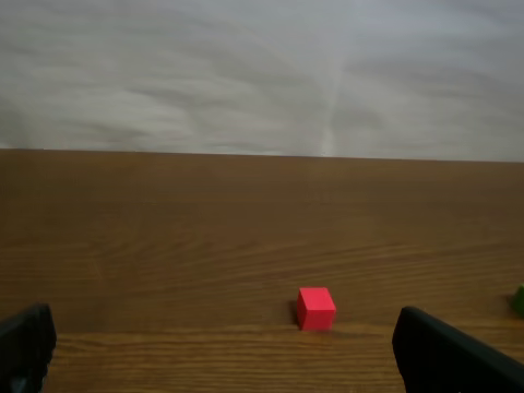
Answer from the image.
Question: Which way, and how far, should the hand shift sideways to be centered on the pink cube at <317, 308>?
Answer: 7.9 cm to the right

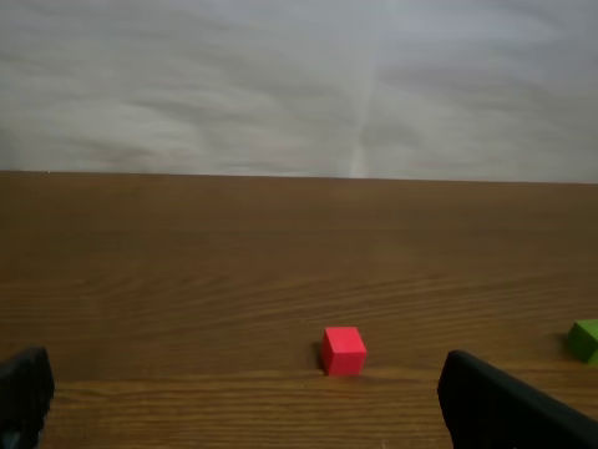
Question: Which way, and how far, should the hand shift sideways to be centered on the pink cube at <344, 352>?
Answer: 7.3 cm to the right

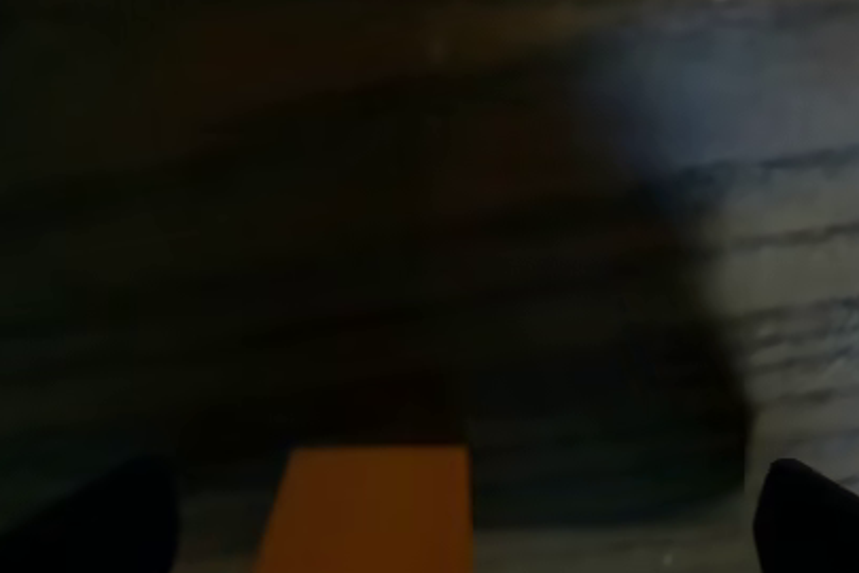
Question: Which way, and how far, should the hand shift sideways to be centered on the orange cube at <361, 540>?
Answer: 1.1 cm to the left

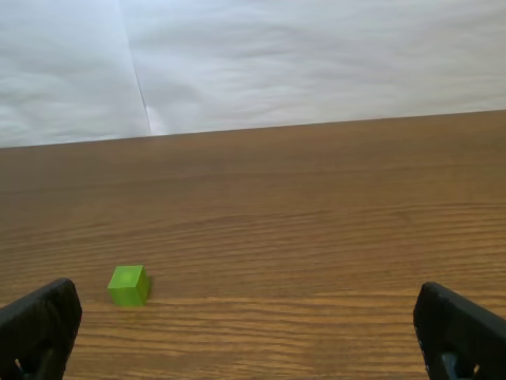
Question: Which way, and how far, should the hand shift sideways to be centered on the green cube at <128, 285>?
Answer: 11.5 cm to the left

